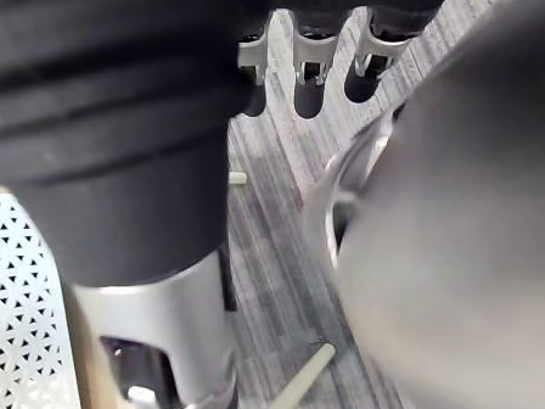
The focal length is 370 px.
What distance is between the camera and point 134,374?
2.68 inches

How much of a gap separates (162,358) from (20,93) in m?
0.049

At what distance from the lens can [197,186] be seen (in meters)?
0.060

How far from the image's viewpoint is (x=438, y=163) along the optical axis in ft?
0.320

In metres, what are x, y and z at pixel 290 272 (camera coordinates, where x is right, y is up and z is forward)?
(0.031, -0.121, 0.667)

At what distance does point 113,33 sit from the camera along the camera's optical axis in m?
0.044

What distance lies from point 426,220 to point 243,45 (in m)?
0.090

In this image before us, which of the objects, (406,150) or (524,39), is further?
(406,150)

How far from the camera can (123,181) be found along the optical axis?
5.2cm

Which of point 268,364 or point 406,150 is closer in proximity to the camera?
point 406,150

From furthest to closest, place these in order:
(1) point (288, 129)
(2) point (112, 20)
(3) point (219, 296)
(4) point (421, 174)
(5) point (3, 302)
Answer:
1. (1) point (288, 129)
2. (5) point (3, 302)
3. (4) point (421, 174)
4. (3) point (219, 296)
5. (2) point (112, 20)

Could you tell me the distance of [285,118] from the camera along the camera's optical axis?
0.649 metres

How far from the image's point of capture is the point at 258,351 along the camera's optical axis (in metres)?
0.706

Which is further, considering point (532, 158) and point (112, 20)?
point (532, 158)

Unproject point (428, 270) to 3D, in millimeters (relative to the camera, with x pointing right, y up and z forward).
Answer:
(41, -17, 99)

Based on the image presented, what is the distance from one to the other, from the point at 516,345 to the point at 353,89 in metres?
0.134

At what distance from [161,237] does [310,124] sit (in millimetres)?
597

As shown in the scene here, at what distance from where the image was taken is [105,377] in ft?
0.979

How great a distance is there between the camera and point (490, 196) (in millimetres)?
85

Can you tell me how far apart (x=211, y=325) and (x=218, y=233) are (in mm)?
19

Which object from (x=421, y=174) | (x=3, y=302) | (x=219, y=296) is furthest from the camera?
(x=3, y=302)

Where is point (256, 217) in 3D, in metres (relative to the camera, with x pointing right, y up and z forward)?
(-0.031, -0.023, 0.687)
